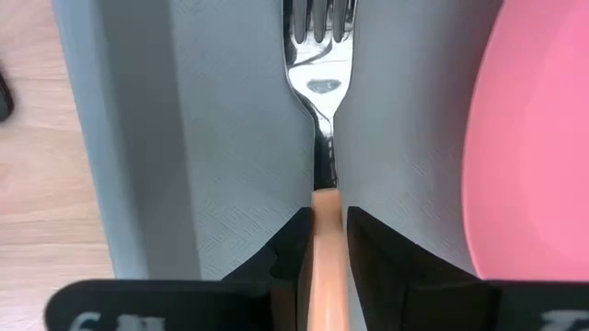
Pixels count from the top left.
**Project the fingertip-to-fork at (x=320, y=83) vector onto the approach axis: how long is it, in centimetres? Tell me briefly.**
0.9 centimeters.

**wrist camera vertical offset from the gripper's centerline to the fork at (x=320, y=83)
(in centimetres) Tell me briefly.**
That's 4.8 centimeters up, gripper frame.

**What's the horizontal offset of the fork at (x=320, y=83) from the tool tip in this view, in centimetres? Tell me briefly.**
0.2 centimeters left.

